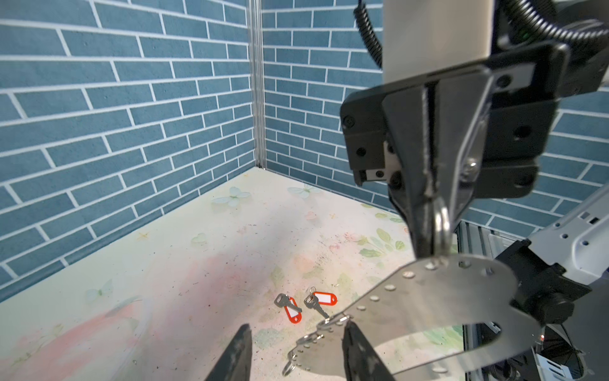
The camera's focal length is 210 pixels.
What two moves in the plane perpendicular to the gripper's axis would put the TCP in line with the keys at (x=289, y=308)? left by 0.8 centimeters, down by 23.7 centimeters
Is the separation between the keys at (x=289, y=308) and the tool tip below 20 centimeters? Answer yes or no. no
